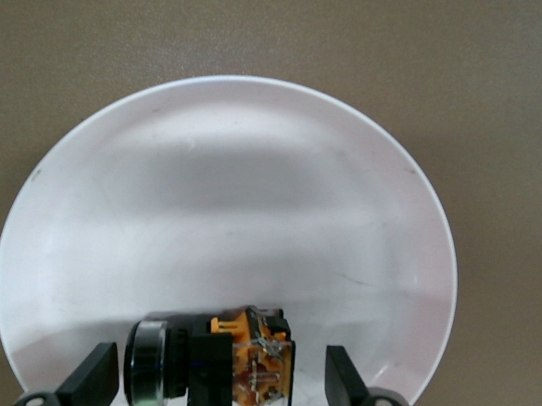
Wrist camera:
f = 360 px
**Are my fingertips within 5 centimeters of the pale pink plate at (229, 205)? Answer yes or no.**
no

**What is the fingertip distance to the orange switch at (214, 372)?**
0.9 inches

